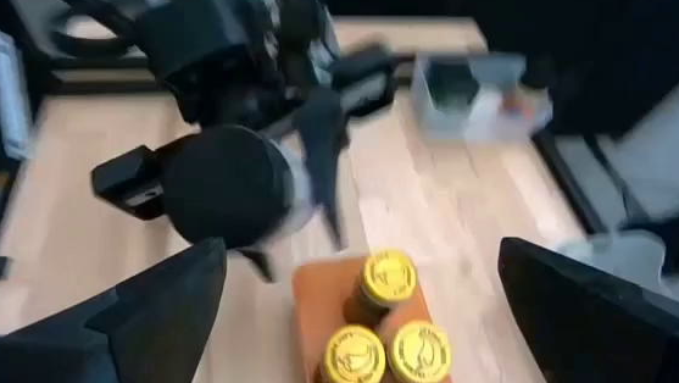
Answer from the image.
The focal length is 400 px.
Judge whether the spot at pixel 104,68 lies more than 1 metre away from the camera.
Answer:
No
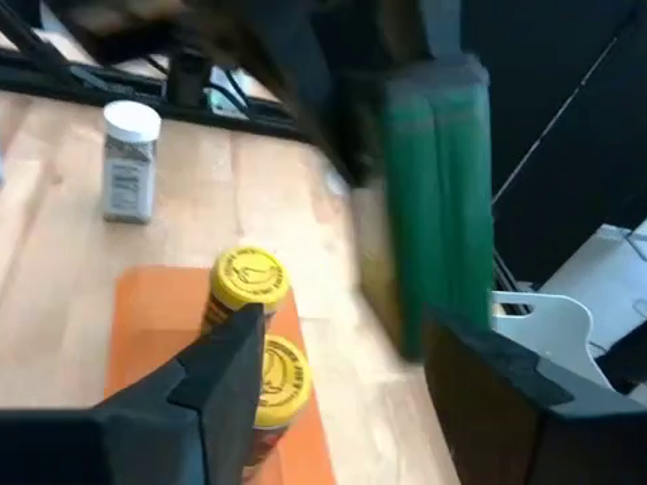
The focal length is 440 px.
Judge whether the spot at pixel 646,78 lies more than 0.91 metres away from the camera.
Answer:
Yes
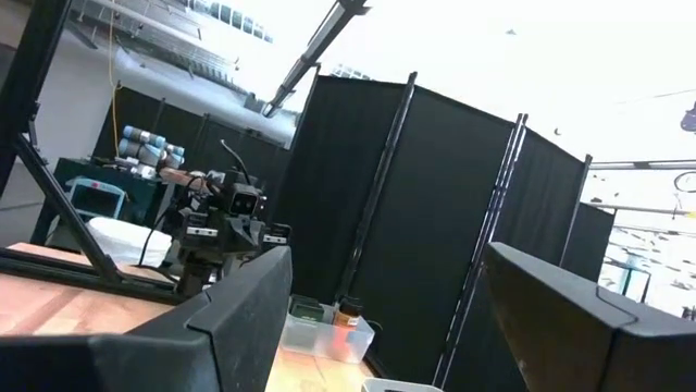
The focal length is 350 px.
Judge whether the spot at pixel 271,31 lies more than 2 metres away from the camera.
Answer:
Yes
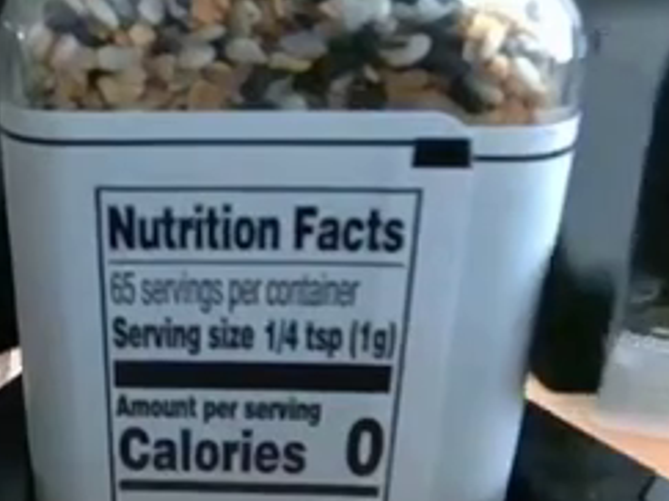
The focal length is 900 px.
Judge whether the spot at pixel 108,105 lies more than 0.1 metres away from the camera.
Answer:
No
